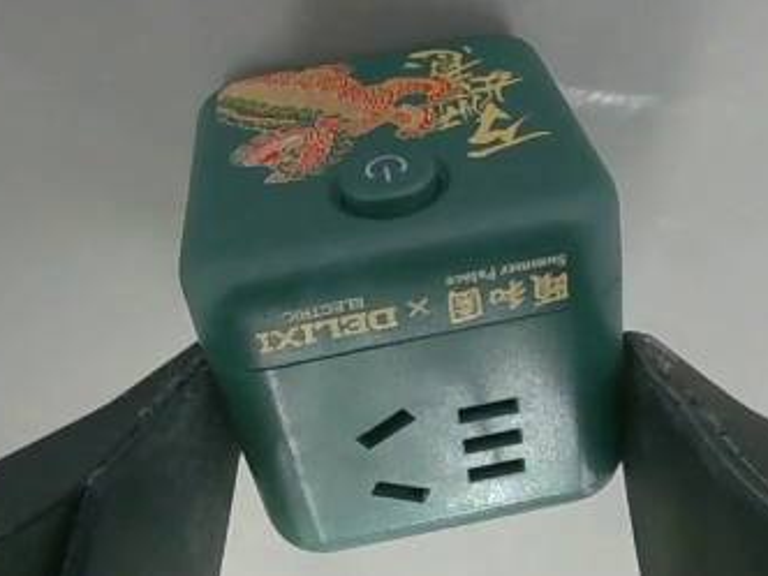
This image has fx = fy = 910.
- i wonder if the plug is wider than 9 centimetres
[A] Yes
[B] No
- B
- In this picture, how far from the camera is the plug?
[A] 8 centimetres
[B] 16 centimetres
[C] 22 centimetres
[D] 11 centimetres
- D
